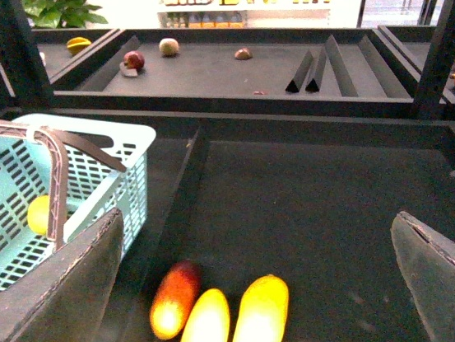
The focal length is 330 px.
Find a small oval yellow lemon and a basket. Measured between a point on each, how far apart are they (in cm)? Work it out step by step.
Small oval yellow lemon: at (39, 208), depth ≈ 53.8 cm
Basket: at (11, 169), depth ≈ 59.0 cm
Difference across the image ≈ 10.1 cm
Depth difference = 59.0 - 53.8 = 5.2 cm
Total distance = √(difference across the image² + depth difference²) = √(10.1² + 5.2²) = 11.4 cm
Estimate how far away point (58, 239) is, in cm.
33.9
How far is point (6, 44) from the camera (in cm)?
85.1
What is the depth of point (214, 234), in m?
0.604
